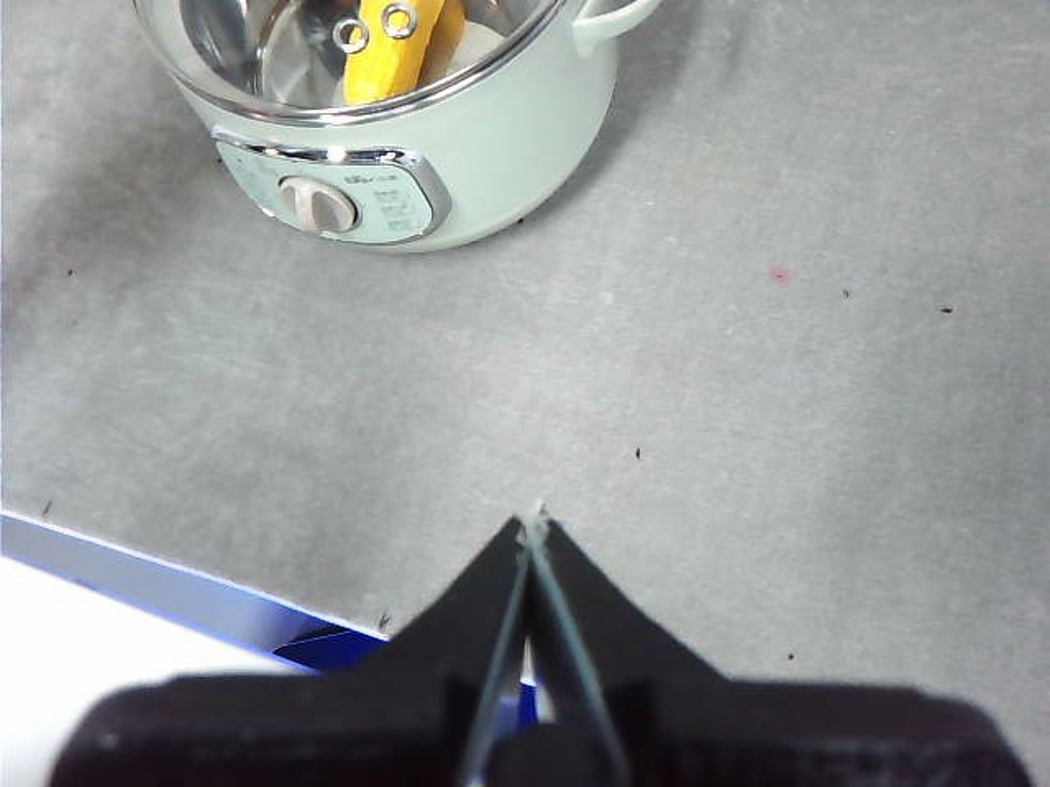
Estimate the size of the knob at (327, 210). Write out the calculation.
Physical size ≈ 3.8 cm
Opposite edges: (281, 195), (355, 220)
Apparent size = √((355 - 281)² + (220 - 195)²) = 78 px
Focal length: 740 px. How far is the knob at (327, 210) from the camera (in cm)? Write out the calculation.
Distance = focal length · physical size / apparent size = 740 · 3.8 / 78 = 36.1 cm
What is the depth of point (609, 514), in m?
0.396
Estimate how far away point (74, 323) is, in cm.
47.9
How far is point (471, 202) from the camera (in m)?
0.400
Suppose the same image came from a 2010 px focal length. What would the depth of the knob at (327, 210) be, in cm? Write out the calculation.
Distance = focal length · physical size / apparent size = 2010 · 3.8 / 78 = 97.9 cm
